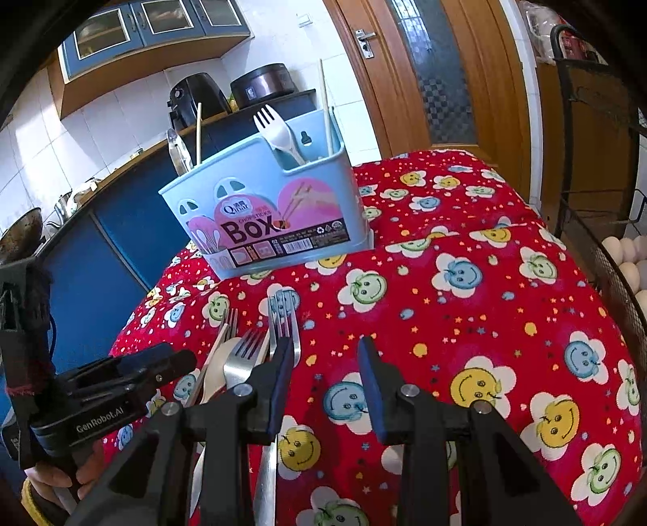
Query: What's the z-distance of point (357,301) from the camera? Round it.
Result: approximately 0.19 m
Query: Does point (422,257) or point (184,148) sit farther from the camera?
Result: point (184,148)
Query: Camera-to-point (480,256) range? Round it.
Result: approximately 0.17 m
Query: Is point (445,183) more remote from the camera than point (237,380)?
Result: yes
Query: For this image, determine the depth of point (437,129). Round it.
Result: approximately 1.02 m
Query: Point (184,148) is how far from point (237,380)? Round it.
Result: approximately 0.26 m
